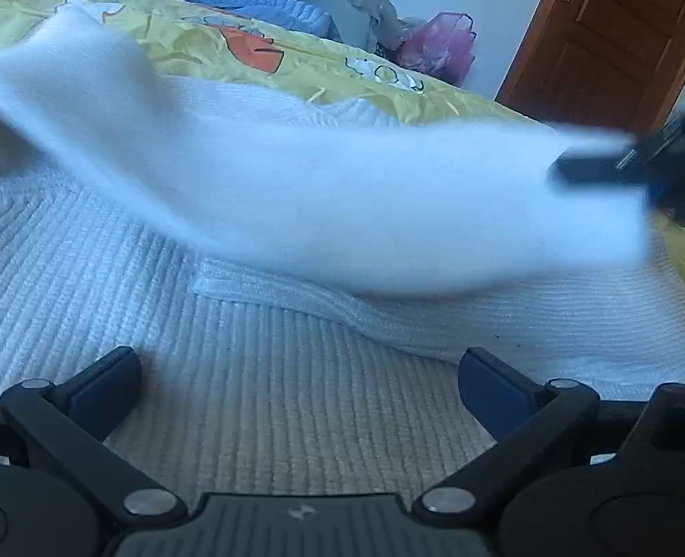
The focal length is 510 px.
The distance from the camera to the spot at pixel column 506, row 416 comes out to 112 mm.
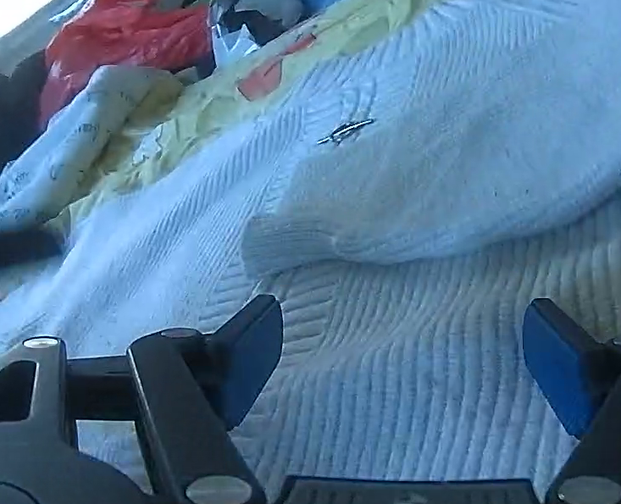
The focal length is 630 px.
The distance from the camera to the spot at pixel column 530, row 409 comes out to 137 mm.
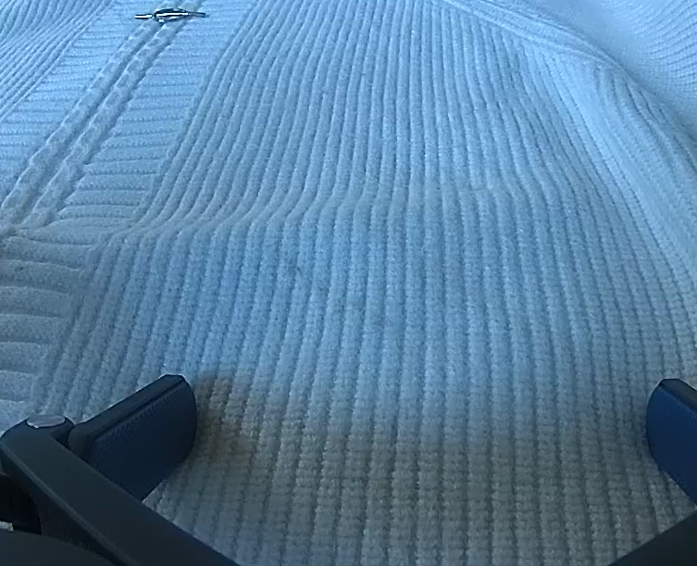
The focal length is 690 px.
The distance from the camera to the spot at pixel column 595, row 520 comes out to 118 mm.
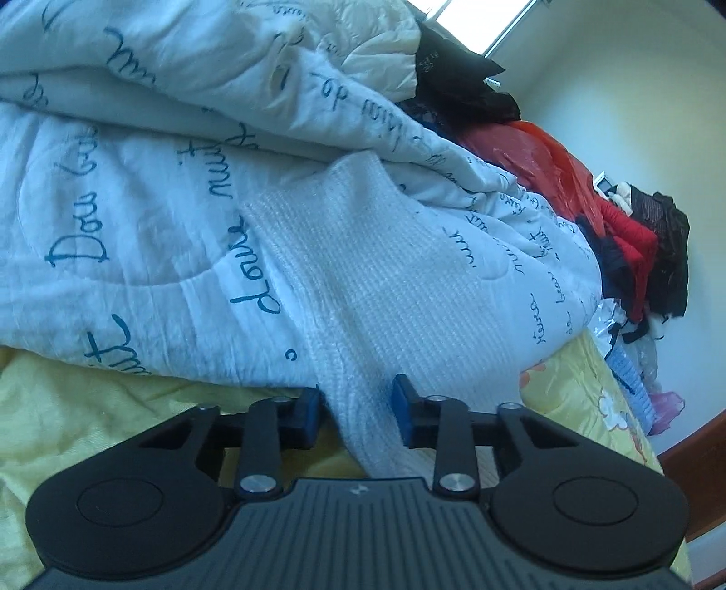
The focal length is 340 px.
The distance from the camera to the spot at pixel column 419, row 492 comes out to 57 mm.
